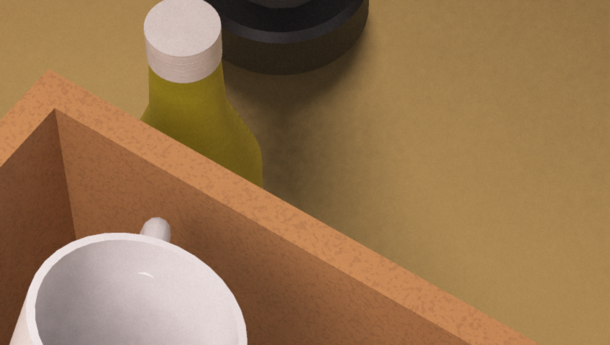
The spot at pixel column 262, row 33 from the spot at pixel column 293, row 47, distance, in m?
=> 0.018m
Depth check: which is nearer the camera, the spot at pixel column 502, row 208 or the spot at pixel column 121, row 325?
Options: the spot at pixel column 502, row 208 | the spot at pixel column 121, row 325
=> the spot at pixel column 121, row 325
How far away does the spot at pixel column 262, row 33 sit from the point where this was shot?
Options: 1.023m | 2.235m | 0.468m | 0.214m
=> 1.023m
